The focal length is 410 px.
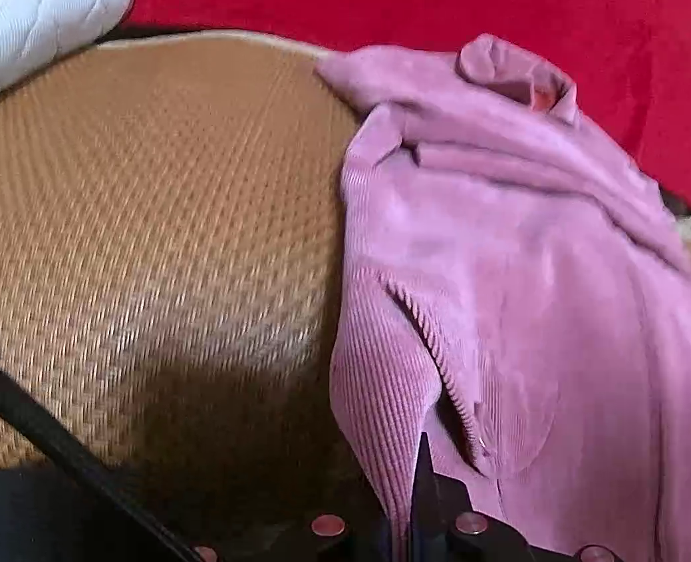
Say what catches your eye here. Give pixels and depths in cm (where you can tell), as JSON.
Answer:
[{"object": "pink corduroy jacket", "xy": [558, 307], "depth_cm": 19.4}, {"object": "woven tan mat", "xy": [113, 228], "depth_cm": 17.7}, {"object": "black cable", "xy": [26, 407]}]

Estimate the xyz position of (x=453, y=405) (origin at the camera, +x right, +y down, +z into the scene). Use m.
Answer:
(0.037, 0.043, 0.134)

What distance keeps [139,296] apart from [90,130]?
15.3cm

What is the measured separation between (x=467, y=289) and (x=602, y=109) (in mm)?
526

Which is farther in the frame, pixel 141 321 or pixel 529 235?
pixel 529 235

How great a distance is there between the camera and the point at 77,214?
17.7cm

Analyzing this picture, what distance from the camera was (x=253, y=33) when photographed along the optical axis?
1.330 feet

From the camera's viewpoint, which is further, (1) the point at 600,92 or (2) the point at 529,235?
(1) the point at 600,92

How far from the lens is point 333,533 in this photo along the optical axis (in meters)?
0.070

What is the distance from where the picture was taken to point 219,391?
0.143 m

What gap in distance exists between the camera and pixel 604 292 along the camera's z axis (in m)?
0.203

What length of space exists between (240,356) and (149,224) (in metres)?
0.085

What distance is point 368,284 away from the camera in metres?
0.159

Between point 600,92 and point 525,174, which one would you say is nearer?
point 525,174

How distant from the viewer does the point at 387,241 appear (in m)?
0.191

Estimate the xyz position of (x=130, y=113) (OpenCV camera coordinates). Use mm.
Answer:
(-152, -121, 245)

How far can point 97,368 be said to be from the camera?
13.4cm

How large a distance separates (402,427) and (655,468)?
0.488 ft
